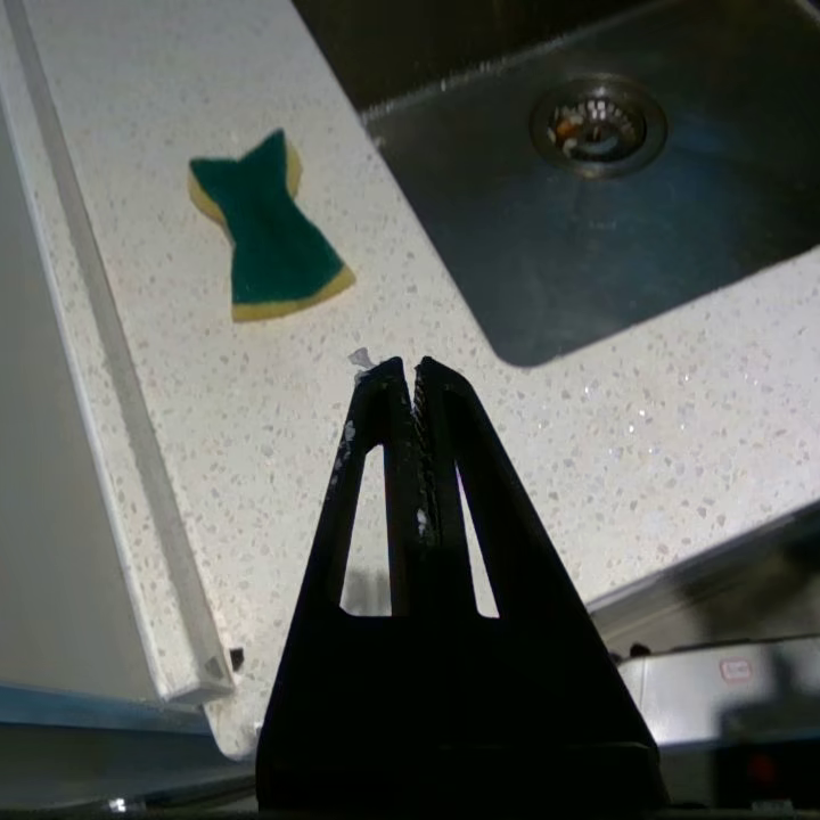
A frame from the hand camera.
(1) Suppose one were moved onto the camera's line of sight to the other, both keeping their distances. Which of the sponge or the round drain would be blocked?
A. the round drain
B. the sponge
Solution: A
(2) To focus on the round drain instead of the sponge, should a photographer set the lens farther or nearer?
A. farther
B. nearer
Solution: A
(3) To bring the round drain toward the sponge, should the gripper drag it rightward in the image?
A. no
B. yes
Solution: A
